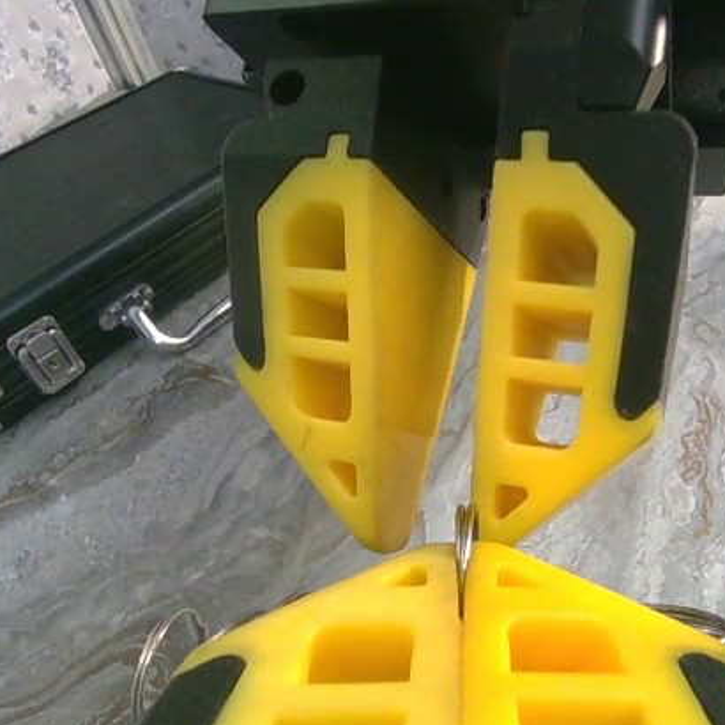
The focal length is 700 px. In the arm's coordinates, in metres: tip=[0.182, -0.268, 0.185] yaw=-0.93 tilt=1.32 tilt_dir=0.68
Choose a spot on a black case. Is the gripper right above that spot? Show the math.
Black case: at (0, 266)
Going straight down, the gripper lands: below the picture
Gap right in the picture ≈ -0.271 m
Gap up in the picture ≈ 0.262 m
Picture right, in the arm's axes = (cos(yaw), sin(yaw)) = (cos(-0.93), sin(-0.93)) = (0.598, -0.802)
Picture up, in the arm's axes = (-sin(yaw), cos(yaw)) = (0.802, 0.598)
Move = gap right × picture right + gap up × picture up = -0.271 × (0.598, -0.802) + 0.262 × (0.802, 0.598) = (0.048, 0.374) m
Target = tip + move = (0.182, -0.268) + (0.048, 0.374) = (0.230, 0.106) m
Distance to move = √(0.048² + 0.374²) = 0.377 m
Lined up (within 0.02 m)? 0.377 ≥ 0.02, so no
